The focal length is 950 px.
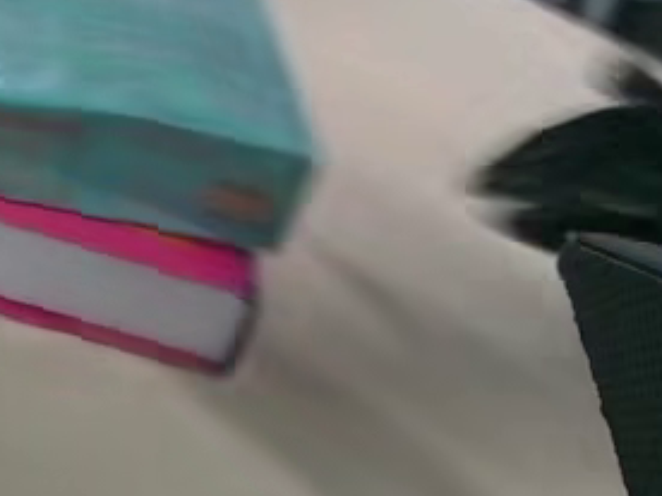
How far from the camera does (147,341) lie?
9.58 inches

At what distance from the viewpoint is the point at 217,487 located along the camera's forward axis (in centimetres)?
21.6

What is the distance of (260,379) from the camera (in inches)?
9.86

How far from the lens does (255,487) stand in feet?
0.72

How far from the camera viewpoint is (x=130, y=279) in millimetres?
232

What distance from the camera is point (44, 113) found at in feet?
0.69

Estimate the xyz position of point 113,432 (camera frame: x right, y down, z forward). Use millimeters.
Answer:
(-51, 43, 217)

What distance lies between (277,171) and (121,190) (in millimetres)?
39

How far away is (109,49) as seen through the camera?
242 millimetres

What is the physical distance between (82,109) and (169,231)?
0.04 metres

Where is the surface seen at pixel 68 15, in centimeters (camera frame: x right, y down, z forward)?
(-7.2, -6.4, 25.1)

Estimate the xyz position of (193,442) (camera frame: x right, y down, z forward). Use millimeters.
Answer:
(-33, 46, 224)

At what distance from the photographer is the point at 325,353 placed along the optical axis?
10.58 inches

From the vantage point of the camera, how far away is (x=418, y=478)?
0.24 metres

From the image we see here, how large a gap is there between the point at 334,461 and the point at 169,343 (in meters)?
0.05

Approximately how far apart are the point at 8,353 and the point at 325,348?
9.0 centimetres

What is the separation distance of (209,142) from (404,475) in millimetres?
95

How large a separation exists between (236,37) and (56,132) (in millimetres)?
84
